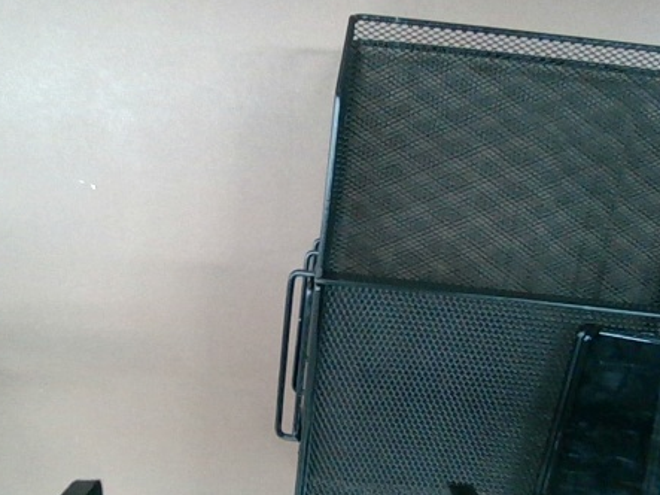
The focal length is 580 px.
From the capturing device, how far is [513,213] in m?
0.41

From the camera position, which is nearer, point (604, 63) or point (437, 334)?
point (437, 334)

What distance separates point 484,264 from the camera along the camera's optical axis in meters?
0.41

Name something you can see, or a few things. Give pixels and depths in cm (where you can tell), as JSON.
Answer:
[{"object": "basket", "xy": [507, 166], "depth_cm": 40.1}, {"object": "long black phone", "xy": [626, 451], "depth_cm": 28.6}, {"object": "wire handle", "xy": [291, 355]}]

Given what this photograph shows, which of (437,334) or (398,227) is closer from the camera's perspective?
(437,334)

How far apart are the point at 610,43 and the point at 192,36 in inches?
10.16

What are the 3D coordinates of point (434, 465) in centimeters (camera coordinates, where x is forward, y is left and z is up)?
(31.0, -5.7, -12.0)

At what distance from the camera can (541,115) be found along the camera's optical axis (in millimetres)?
396

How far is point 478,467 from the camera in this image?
307 mm

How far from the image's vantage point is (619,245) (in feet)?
1.33

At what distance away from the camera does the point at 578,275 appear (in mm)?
411

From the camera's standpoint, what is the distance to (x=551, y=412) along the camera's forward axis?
29.5 cm

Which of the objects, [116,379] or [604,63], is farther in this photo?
[116,379]

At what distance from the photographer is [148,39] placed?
39.7 cm

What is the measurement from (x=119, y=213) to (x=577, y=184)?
0.32 meters

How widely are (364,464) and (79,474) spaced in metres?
0.26

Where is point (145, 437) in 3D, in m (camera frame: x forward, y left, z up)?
(0.436, 0.144, -0.148)

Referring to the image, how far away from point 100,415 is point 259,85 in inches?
10.83
